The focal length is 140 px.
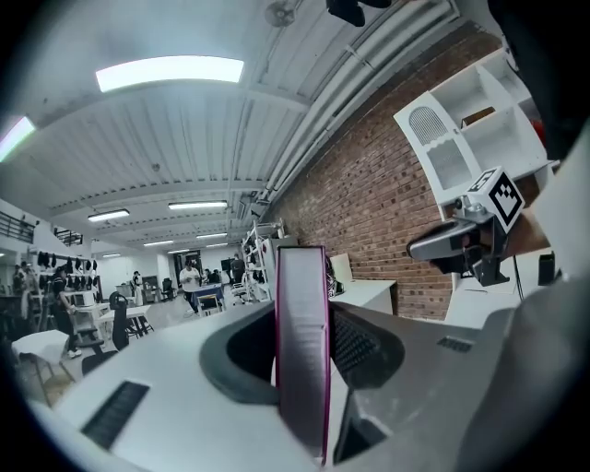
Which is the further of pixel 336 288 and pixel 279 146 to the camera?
pixel 279 146

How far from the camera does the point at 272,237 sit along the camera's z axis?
264.2cm

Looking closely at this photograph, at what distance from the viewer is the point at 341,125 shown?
1388mm

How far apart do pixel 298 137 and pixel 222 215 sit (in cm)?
327.9

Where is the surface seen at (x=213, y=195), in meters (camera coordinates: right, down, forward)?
(-1.973, -0.885, 2.876)

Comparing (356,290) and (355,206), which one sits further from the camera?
(355,206)

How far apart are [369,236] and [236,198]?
3276 mm

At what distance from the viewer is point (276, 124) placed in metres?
1.606

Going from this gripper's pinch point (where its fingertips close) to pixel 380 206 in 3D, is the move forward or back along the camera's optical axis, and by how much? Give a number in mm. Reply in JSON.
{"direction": "forward", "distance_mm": 1078}

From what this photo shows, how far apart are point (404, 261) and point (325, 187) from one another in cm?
127.0

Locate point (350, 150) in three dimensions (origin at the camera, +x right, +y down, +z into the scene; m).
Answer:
(0.574, -0.923, 1.356)

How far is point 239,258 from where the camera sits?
425.2cm

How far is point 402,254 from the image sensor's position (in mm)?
1048

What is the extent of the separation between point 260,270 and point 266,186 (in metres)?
1.683

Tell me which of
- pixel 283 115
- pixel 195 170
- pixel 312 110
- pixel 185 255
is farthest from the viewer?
pixel 185 255

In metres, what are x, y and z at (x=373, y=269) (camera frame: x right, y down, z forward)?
(0.770, 0.366, 1.311)

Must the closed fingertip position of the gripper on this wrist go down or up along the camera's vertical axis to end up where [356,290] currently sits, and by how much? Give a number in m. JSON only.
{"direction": "down", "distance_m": 0.458}

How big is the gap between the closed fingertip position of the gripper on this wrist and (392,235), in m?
1.307

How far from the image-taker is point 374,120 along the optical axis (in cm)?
103.6

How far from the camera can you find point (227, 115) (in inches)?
49.72

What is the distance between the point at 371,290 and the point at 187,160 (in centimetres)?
297.8

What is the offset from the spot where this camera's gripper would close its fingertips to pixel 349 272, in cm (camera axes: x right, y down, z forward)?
(59.1, 39.8, 144.3)

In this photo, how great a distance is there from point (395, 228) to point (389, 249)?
207 mm

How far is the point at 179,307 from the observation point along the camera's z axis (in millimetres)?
2793

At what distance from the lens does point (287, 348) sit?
74 mm

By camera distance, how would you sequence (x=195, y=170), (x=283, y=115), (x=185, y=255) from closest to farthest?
(x=283, y=115) → (x=195, y=170) → (x=185, y=255)

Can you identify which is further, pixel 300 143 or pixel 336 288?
pixel 300 143
